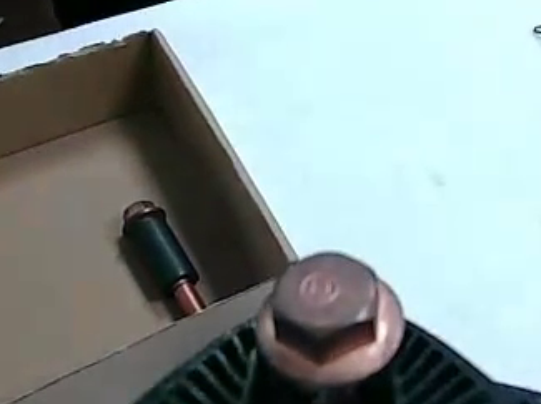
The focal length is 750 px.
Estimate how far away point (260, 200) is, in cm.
31.8
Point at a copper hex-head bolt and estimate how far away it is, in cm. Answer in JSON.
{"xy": [330, 318], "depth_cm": 10.9}
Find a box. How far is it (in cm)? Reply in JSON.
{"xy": [17, 330], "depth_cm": 33.0}
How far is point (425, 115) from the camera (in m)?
0.421
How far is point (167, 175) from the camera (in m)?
0.382
